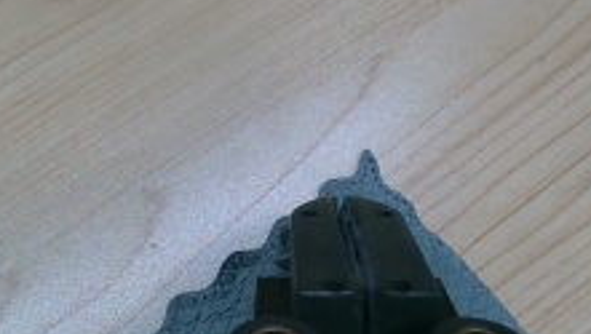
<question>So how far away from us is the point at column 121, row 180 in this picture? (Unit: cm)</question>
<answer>12.5</answer>
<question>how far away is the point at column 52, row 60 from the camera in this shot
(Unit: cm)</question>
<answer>13.8</answer>
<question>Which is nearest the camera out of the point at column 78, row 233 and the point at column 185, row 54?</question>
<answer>point at column 78, row 233</answer>
